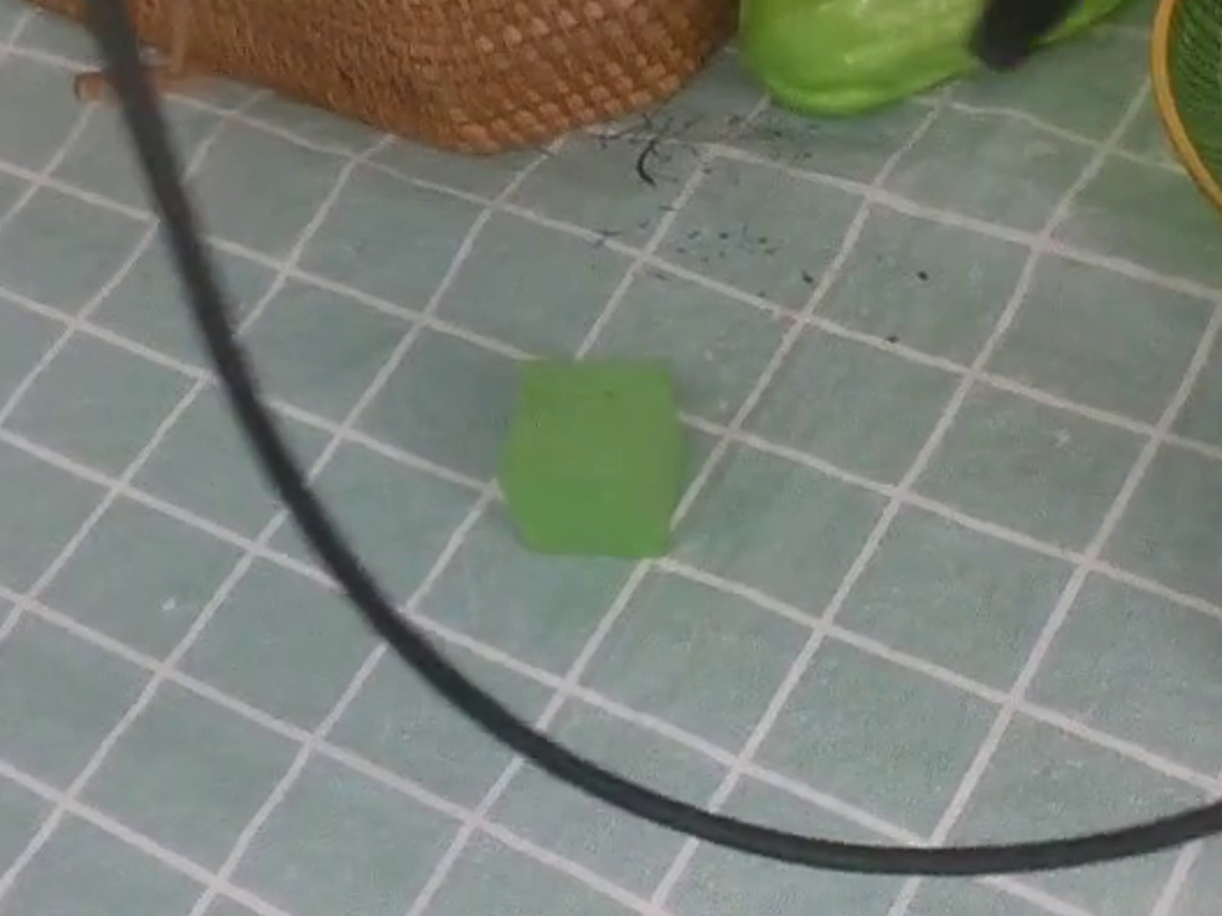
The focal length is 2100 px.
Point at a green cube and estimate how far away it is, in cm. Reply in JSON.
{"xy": [594, 439], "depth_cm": 49.2}
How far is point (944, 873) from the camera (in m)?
0.445
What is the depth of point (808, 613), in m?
0.493
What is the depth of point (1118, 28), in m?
0.571
